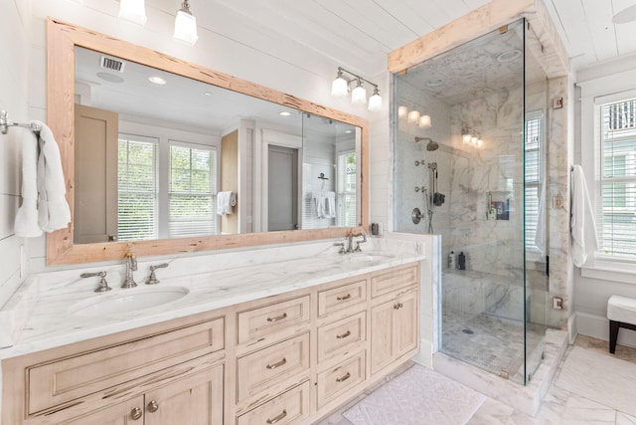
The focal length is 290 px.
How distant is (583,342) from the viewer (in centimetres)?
279

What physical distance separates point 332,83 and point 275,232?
4.47ft

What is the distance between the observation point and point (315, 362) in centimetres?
163

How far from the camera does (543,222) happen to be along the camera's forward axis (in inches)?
103

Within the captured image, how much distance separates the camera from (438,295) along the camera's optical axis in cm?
242

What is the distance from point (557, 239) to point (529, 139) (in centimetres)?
124

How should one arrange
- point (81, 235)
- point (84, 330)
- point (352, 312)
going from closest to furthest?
point (84, 330)
point (81, 235)
point (352, 312)

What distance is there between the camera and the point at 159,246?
5.27 feet

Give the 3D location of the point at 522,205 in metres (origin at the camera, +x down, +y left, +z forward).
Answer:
(-0.06, -1.65, 2.32)

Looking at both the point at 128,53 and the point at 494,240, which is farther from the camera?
the point at 494,240

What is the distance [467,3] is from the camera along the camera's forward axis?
1.96 m

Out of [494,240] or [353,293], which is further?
[494,240]

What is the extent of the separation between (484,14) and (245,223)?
2.22 m

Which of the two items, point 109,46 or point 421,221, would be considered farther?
point 421,221

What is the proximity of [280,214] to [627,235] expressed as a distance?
332 centimetres

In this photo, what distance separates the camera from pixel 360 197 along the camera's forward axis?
2.69 m

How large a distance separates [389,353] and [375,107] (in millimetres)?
2006

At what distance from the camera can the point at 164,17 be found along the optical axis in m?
1.62

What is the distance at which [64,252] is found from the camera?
134 cm

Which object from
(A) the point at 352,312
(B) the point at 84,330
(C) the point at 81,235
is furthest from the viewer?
(A) the point at 352,312

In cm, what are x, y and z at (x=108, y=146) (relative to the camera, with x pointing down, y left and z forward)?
(-34, 108, 148)

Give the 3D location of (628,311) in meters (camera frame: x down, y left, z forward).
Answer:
(0.85, -2.67, 2.47)

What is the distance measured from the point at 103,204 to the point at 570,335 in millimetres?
3989
